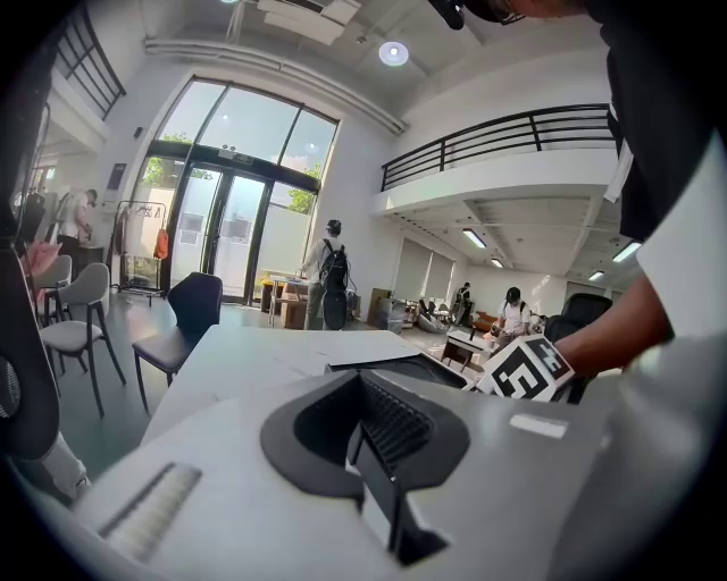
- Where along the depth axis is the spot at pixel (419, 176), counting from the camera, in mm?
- roughly 2917 millimeters
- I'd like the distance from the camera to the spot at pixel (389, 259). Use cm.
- roughly 432.7 centimeters
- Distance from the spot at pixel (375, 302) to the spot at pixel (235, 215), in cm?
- roughly 357.7 centimeters
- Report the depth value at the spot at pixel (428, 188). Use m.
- roughly 2.453 meters
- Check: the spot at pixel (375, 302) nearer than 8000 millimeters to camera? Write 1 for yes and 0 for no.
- 1
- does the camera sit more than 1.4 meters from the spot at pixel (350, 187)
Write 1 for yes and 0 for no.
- 1
